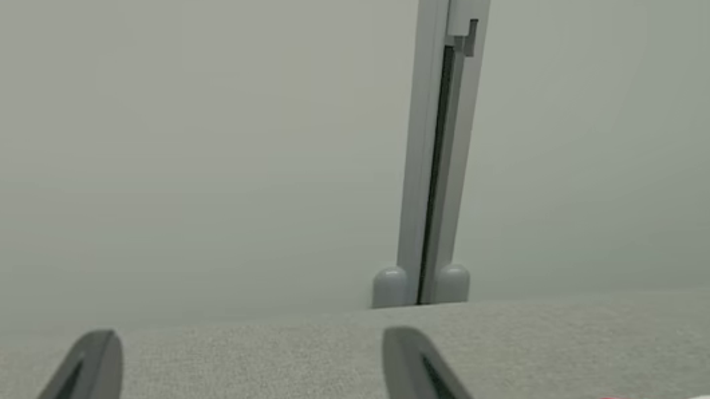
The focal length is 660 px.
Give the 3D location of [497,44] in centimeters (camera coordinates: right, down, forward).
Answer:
(13.9, -15.0, 70.6)

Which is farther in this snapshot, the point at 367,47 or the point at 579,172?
the point at 579,172

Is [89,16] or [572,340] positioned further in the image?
[89,16]

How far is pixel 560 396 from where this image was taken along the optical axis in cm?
33.1

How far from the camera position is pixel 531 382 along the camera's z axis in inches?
13.50

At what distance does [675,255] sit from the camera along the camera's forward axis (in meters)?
0.844

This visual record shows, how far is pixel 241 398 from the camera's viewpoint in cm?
32.2

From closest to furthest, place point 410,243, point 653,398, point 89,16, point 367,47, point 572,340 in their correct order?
point 653,398 → point 572,340 → point 89,16 → point 367,47 → point 410,243

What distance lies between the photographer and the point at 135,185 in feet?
2.193

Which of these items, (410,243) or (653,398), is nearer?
(653,398)

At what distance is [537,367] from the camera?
1.173 ft

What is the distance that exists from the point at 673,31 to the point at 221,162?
47.9 centimetres

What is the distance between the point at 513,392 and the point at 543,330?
0.284 ft

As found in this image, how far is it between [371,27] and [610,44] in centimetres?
24.8

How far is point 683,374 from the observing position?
0.355 meters

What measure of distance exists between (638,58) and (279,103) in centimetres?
37.3

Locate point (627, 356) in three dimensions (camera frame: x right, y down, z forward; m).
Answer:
(0.150, 0.088, 0.373)

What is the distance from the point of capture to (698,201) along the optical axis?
2.697 feet

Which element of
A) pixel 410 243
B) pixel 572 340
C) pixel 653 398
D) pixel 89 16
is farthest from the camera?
pixel 410 243

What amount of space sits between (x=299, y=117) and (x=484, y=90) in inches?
7.54

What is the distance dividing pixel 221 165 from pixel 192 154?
0.032 m

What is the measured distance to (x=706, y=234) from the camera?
842mm

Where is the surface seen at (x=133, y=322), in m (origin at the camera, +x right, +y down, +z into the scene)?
(-0.250, 0.138, 0.715)
